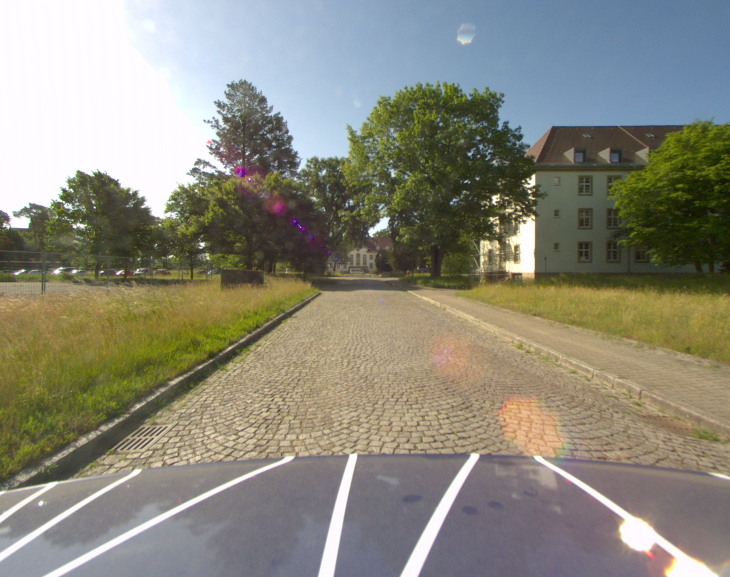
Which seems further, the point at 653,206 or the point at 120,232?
the point at 120,232

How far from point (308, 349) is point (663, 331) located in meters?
7.33

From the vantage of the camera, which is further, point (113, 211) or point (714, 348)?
point (113, 211)

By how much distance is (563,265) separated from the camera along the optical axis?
126 ft

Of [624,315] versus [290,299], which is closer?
[624,315]

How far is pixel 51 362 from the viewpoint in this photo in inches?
185

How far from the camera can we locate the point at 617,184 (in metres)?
30.9

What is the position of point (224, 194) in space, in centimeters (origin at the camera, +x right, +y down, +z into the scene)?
(-1458, -967, 3619)

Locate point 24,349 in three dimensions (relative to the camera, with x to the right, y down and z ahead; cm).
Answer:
(-476, 85, 490)

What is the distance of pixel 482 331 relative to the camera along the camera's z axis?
34.3ft

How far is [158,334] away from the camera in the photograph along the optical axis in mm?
7027

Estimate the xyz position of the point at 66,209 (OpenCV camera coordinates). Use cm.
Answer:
(-2953, -775, 3425)

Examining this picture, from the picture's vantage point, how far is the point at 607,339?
25.7 ft

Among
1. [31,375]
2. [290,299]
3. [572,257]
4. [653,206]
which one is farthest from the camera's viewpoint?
[572,257]

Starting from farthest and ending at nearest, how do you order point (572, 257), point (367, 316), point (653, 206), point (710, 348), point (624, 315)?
point (572, 257), point (653, 206), point (367, 316), point (624, 315), point (710, 348)

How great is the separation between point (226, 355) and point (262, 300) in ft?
19.2

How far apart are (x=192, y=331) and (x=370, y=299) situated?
11.6 m

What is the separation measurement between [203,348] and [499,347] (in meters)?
6.49

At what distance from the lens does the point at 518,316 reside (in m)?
12.0

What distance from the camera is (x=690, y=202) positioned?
93.3 feet

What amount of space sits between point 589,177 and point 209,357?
149 ft

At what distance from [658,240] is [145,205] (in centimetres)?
4742

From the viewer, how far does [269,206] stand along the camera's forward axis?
32713 mm
